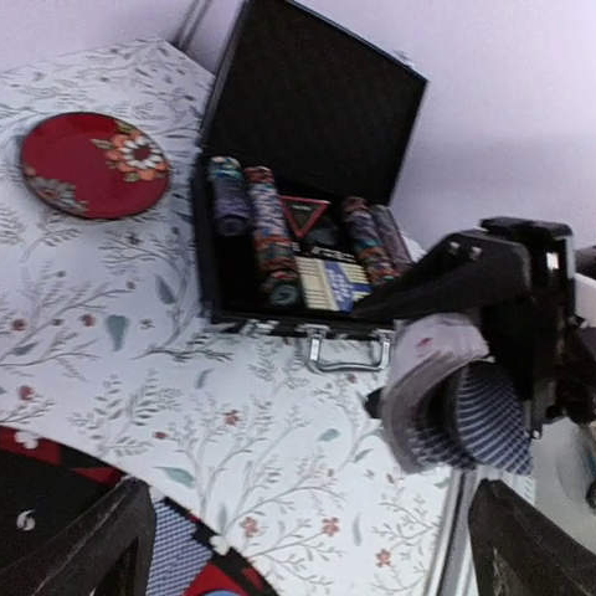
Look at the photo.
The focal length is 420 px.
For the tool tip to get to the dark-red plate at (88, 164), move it twenty-two centimetres left, four centimetres up and thirty-two centimetres forward.
